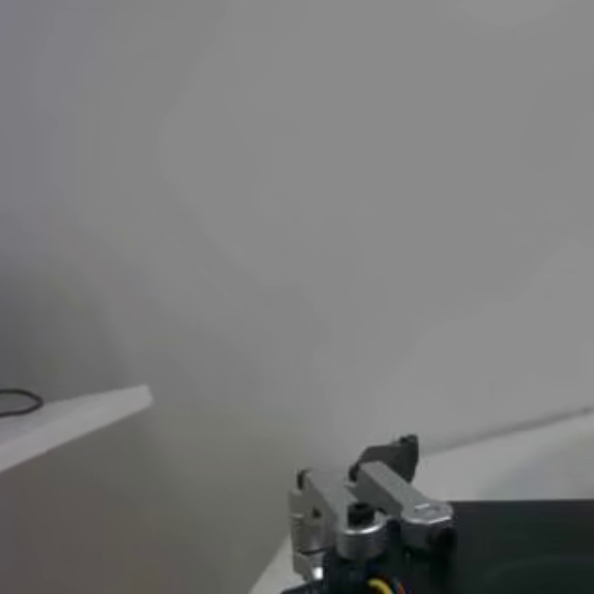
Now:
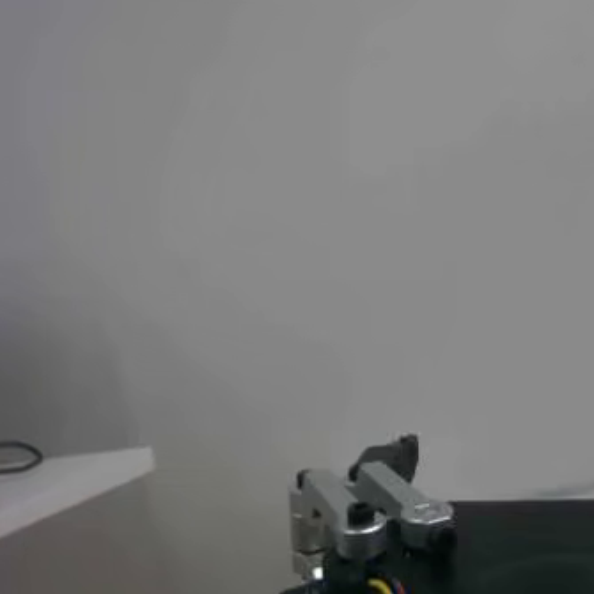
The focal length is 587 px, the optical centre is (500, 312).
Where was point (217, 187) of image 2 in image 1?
[192, 131]
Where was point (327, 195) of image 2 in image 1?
[305, 135]
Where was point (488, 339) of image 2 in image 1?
[474, 275]
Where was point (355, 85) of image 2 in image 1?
[327, 19]
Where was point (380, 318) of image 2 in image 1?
[365, 258]
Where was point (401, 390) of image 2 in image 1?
[390, 329]
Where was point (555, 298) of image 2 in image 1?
[539, 231]
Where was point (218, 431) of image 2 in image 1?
[213, 377]
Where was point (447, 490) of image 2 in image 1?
[440, 424]
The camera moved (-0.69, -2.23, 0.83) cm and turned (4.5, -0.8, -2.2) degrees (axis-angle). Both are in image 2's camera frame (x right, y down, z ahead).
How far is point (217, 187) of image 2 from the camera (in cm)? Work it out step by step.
Match in image 1: (192, 131)
Lens distortion: small
With the camera's turn undone = (192, 131) rotated by (-4.5, 0.8, 2.2) degrees = (215, 170)
Disparity in y = 170 - 187 = -17 px
Pixels from centre = 170 - 312 = -142 px
Depth = (focal length × move down - pixels from centre × move ahead) / disparity = (587 × (-2.23) - (-142) × 0.83) / (-17) = (-1309.01 - (-117.86)) / (-17) = -1191.15 / (-17) = 70.1 cm
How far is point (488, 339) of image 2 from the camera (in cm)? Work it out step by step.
Match in image 1: (474, 275)
Lens distortion: small
With the camera's turn undone = (474, 275) rotated by (-4.5, 0.8, 2.2) degrees = (483, 320)
Disparity in y = 320 - 339 = -19 px
Pixels from centre = 320 - 312 = 8 px
Depth = (focal length × move down - pixels from centre × move ahead) / disparity = (587 × (-2.23) - 8 × 0.83) / (-19) = (-1309.01 - 6.64) / (-19) = -1315.65 / (-19) = 69.2 cm
